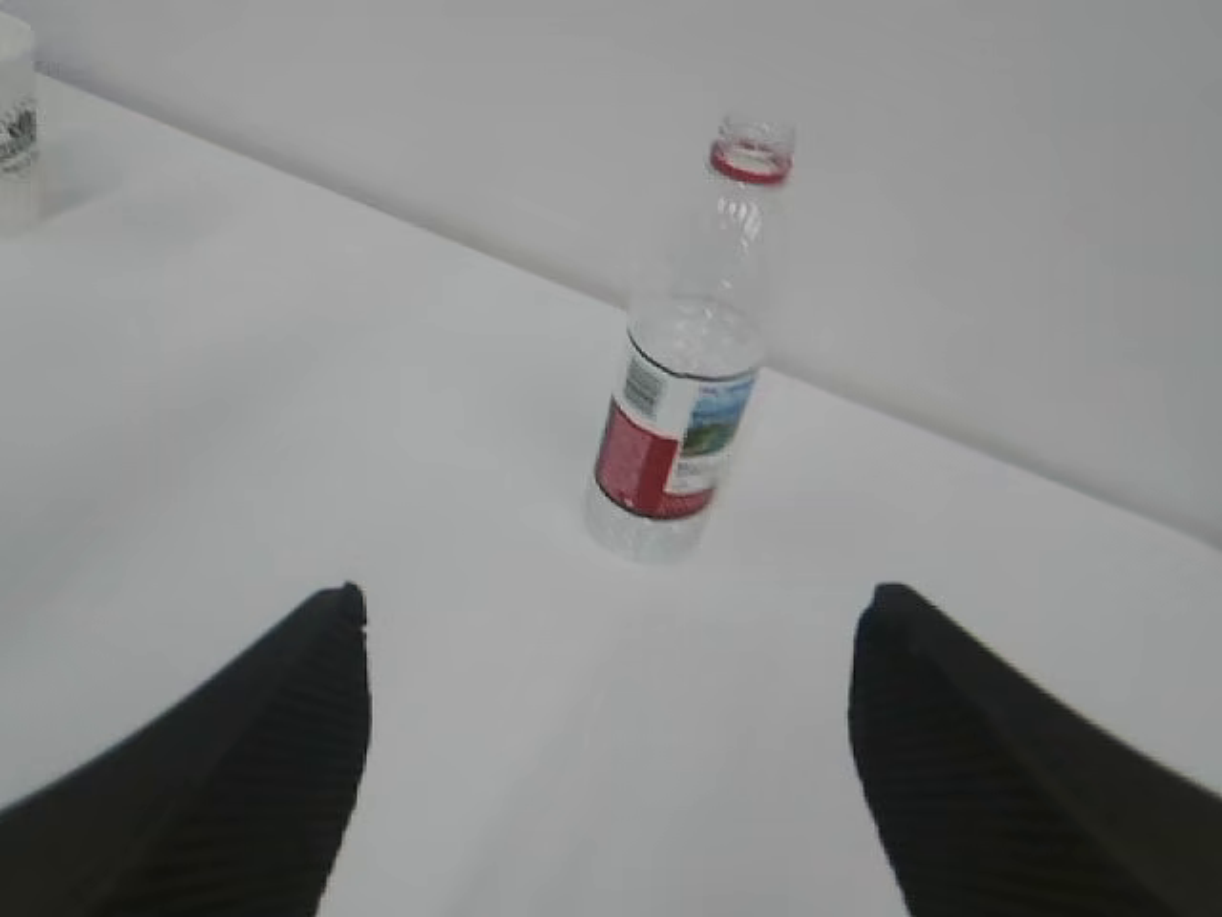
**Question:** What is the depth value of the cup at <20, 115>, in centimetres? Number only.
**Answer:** 55.9

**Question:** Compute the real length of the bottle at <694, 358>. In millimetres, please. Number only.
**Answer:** 211

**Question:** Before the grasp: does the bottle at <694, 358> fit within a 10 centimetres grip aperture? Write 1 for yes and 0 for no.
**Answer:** 1

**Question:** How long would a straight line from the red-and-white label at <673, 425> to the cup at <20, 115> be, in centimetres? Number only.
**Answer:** 44.5

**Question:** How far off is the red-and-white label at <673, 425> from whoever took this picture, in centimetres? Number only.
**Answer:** 41.1

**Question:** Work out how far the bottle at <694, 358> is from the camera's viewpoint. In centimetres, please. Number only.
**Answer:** 39.4

